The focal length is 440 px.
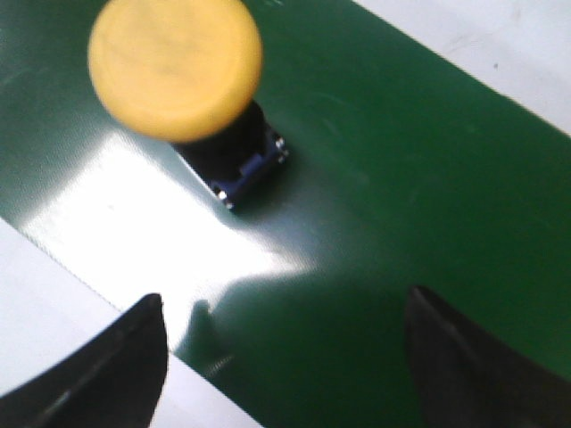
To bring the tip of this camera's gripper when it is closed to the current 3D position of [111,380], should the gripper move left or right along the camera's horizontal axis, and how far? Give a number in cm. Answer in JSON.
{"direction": "left", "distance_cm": 3.4}

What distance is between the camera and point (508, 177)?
16.3 cm

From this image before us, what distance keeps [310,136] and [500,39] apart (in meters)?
0.15

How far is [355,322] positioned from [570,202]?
0.09 meters

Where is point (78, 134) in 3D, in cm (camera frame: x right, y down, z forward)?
(-7.8, -2.7, 16.9)

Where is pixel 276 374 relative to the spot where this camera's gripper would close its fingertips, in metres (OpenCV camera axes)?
(-0.005, 0.027, 0.035)

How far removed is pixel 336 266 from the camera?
6.23 inches

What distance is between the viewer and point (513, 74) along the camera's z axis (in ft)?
0.80

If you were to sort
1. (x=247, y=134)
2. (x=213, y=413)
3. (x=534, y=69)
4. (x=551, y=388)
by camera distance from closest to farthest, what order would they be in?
(x=551, y=388) → (x=247, y=134) → (x=213, y=413) → (x=534, y=69)

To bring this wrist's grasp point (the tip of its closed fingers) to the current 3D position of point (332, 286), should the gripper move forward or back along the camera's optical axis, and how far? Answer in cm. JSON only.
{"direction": "forward", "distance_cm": 4.0}

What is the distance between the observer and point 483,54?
247 millimetres

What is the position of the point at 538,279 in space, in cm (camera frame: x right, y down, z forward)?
(9.0, 2.7, 15.7)

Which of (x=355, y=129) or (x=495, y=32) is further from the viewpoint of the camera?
(x=495, y=32)

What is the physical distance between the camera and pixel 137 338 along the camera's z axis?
0.305 feet

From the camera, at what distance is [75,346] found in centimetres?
22.2

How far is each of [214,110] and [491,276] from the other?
0.12 metres

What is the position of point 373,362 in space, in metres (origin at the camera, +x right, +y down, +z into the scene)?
(0.031, 0.055, 0.152)

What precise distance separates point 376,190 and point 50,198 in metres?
0.12

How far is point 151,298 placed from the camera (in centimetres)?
10.9

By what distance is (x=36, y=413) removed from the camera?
0.211 ft

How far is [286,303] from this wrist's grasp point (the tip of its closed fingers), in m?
0.04

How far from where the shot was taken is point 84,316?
0.23 metres

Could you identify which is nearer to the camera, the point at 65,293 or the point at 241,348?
the point at 241,348

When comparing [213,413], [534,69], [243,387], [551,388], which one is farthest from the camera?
[534,69]

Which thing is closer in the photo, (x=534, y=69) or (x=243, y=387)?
(x=243, y=387)

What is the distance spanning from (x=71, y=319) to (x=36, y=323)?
18 millimetres
